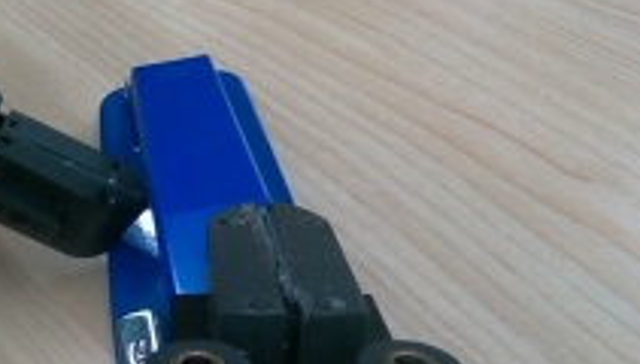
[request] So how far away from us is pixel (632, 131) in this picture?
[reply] 22.6 cm
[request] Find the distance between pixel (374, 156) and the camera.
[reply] 21.1 cm
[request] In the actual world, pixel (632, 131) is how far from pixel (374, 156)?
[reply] 8.2 cm
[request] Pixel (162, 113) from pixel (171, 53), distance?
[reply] 8.0 cm
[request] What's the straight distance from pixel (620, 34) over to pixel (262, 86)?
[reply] 12.8 cm
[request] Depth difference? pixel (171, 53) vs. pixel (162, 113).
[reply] 7.3 cm
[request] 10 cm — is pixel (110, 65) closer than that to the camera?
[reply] no
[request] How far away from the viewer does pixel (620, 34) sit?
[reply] 25.5 cm
